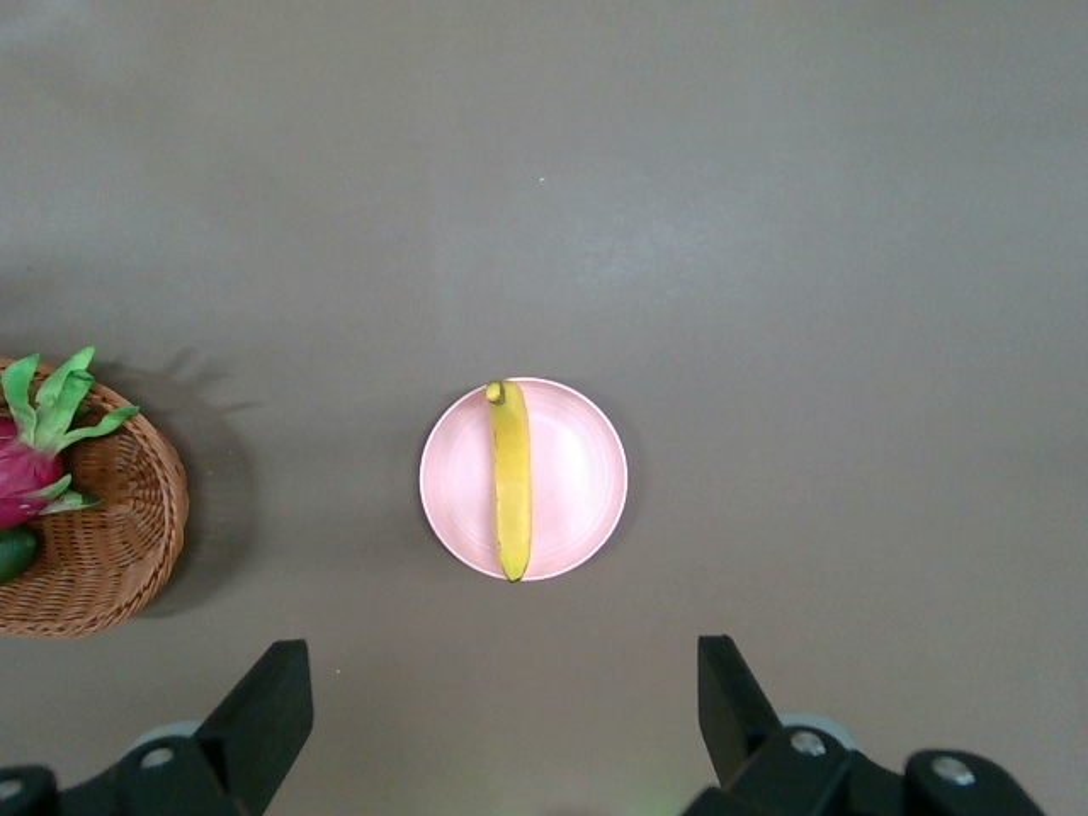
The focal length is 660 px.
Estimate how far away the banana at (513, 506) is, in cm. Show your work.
Physical span ~ 19.1 cm
Edges: (506, 380), (518, 581)
Apparent span = sqrt((518 - 506)**2 + (581 - 380)**2) = 201 px
Depth = focal length * physical span / apparent span = 660 * 19.1 / 201 = 62.7 cm
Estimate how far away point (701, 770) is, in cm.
69.6
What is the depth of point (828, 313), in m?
0.635
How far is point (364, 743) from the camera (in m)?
0.680
